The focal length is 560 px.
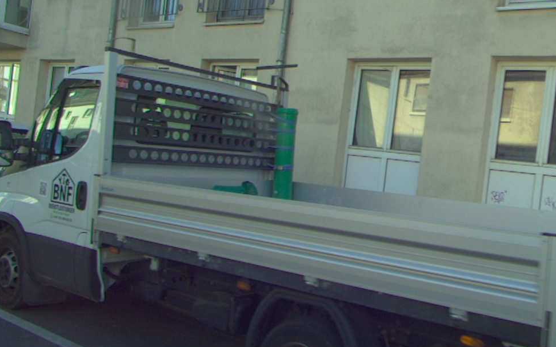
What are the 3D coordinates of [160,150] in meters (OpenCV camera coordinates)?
(-0.94, -0.18, 4.98)

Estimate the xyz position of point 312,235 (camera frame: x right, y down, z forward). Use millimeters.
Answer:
(202, 336, 3161)

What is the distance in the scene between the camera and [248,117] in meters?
5.80

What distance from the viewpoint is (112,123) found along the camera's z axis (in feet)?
15.2

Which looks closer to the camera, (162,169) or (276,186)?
(162,169)

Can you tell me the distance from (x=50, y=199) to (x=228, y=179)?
147 cm

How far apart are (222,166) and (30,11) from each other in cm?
1020

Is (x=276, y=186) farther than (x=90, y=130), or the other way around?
(x=276, y=186)

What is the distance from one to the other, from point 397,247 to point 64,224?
126 inches

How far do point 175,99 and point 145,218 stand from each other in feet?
4.05

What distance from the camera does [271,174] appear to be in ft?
19.9

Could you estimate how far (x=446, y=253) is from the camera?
262cm

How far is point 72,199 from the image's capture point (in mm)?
4916

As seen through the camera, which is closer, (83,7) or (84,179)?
(84,179)

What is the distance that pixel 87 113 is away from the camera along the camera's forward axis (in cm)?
464

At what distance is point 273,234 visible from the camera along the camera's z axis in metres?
3.33

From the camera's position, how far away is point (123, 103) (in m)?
4.70

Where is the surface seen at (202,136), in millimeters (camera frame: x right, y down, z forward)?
(-655, -319, 5368)

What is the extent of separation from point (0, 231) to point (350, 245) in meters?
4.26

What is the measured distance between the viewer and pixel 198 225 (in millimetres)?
3829

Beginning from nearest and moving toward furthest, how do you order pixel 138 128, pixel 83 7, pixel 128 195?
pixel 128 195, pixel 138 128, pixel 83 7

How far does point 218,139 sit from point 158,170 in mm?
662

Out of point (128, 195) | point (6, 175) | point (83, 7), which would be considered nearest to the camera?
point (128, 195)
